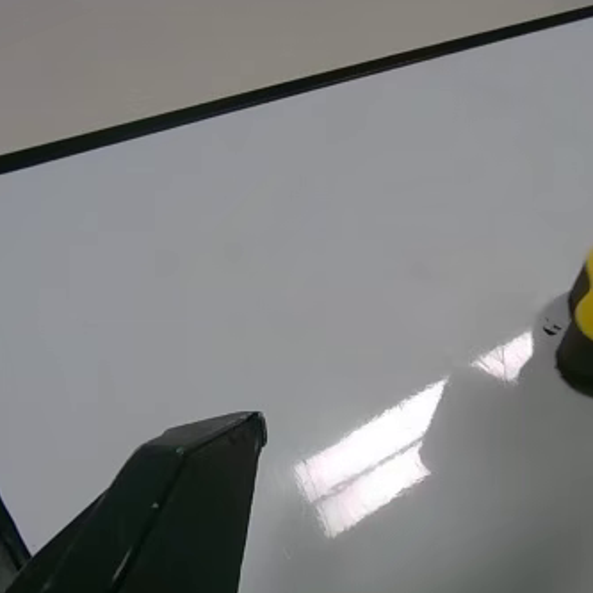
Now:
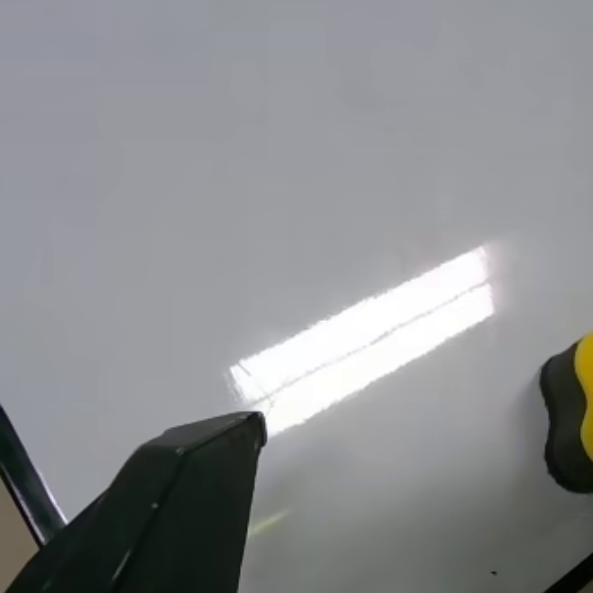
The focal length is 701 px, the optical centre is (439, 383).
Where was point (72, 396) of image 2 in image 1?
hidden
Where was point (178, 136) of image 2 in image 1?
[224, 331]
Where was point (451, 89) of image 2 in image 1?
[469, 256]
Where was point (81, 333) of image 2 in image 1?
hidden
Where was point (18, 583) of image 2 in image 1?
on the gripper
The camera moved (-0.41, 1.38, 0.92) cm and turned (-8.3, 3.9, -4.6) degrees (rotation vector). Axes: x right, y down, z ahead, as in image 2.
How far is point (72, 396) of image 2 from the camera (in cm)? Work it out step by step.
In image 1: hidden, so can't triangulate
Depth ≈ 13.3 cm
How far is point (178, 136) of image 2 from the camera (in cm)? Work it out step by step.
In image 1: (224, 331)
Lens distortion: small
Without the rotation = (224, 331) rotated by (8.3, -3.9, 4.6) degrees = (174, 205)
Disparity in y = 205 - 136 = 69 px
Pixels from centre = 205 - 383 = -178 px
Depth = (focal length * move down - pixels from centre * move ahead) / disparity = (701 * 1.38 - (-178) * 0.92) / 69 = (967.38 - (-163.76)) / 69 = 1131.14 / 69 = 16.4 cm
